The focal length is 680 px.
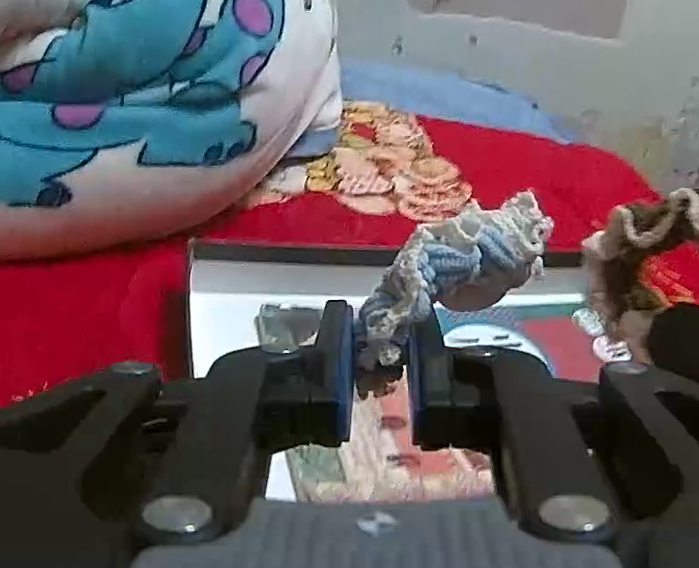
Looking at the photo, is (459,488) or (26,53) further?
(26,53)

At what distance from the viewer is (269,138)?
496 millimetres

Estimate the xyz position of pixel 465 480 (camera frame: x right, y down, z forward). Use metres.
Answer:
(0.058, 0.103, 0.340)

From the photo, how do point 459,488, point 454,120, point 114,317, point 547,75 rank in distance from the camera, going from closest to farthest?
point 459,488, point 114,317, point 454,120, point 547,75

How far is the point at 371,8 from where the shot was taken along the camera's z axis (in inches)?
46.60

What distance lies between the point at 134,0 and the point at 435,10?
91.0 cm

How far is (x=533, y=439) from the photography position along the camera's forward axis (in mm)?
79

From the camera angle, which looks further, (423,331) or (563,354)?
(563,354)

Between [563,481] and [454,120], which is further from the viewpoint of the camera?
[454,120]

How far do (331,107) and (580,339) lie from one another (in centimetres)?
35.6

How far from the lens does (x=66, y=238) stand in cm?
42.9

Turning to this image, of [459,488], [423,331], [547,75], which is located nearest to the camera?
[423,331]

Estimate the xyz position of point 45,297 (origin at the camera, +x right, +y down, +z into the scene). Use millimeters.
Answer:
(-194, 15, 405)

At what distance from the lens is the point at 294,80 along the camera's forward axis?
496 millimetres

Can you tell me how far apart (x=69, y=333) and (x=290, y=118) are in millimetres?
240

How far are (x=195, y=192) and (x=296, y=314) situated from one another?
4.57 inches

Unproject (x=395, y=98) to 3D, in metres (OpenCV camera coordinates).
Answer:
(0.065, -0.258, 0.921)

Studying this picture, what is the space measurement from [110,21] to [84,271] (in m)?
0.170

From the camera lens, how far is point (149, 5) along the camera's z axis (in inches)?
16.59

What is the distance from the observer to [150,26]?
0.422 metres

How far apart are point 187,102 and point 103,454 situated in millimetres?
401

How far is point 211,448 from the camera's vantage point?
0.257 ft

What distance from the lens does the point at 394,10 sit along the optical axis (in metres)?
1.194
